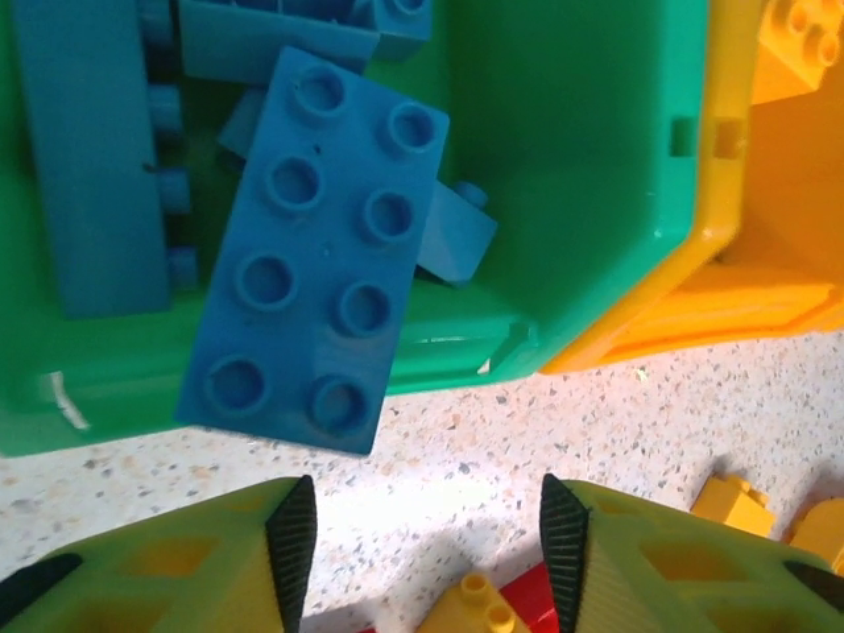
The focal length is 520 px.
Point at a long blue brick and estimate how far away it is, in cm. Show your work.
Pixel: (232, 42)
Edges: (183, 41), (376, 45)
Size in the image = √((376 − 183)² + (45 − 41)²) = 193 px
Physical size ≈ 3.3 cm
Distance from the camera = focal length × physical size / size in the image = 520 × 3.3 / 193 = 8.9 cm
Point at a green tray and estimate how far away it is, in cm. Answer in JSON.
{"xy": [570, 98], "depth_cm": 10.4}
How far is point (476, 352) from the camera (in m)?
0.125
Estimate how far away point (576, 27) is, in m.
0.101
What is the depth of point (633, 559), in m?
0.062
